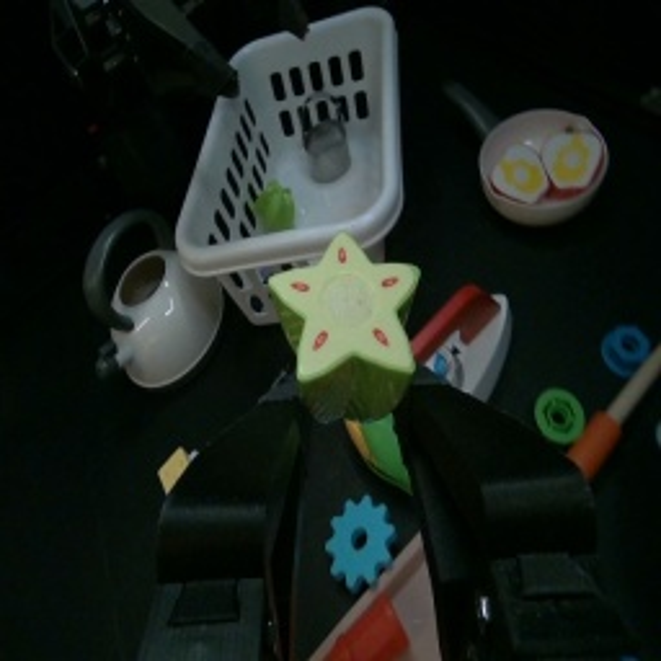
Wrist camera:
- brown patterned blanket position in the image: Can't see any brown patterned blanket
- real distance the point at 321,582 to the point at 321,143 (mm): 367
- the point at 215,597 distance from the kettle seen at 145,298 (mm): 400
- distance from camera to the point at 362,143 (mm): 531
